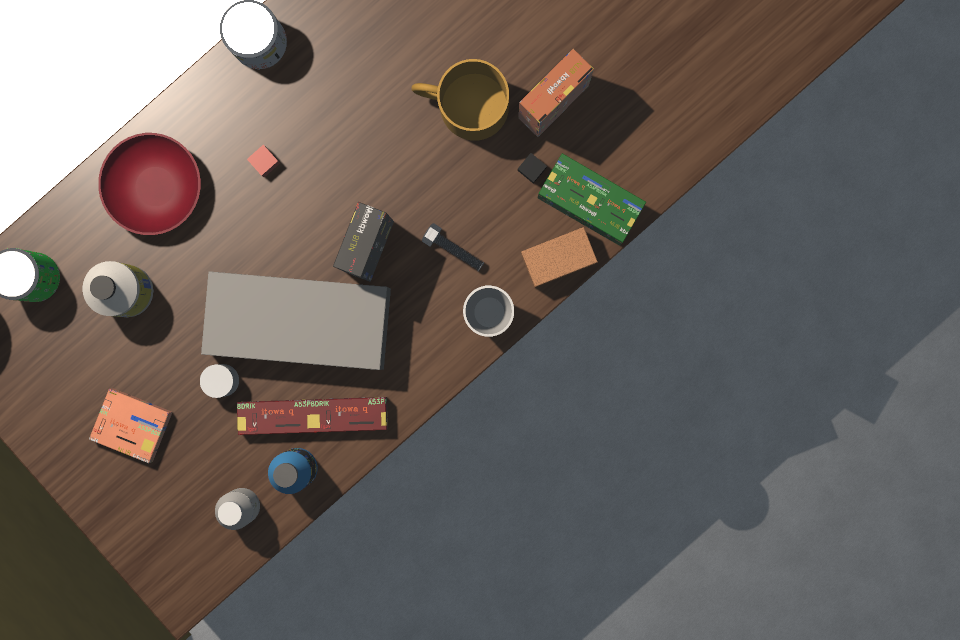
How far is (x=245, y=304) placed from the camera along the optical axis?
7.950 ft

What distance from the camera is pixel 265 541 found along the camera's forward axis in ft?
8.20

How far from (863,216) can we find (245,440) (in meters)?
1.33

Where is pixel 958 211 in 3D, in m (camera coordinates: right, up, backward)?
(0.844, 0.191, -3.326)

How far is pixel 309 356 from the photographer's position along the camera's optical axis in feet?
7.94

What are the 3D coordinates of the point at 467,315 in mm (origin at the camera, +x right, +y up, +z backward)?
(-16, 6, -2416)

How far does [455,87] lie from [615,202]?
27.2 centimetres

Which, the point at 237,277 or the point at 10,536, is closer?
the point at 237,277

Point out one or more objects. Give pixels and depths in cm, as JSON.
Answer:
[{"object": "cup", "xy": [488, 311], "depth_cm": 249.6}, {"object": "bottle", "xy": [237, 508], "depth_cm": 238.9}]

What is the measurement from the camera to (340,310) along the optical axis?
7.944ft

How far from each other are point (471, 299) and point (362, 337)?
0.15 metres

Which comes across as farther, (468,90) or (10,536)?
(10,536)

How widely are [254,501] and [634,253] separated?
1100 mm

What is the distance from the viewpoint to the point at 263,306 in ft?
7.95

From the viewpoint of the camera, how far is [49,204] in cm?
251.0

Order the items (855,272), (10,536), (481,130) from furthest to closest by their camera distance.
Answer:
1. (855,272)
2. (10,536)
3. (481,130)

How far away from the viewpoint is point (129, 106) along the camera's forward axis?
3.35m

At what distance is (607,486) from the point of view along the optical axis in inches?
131.02
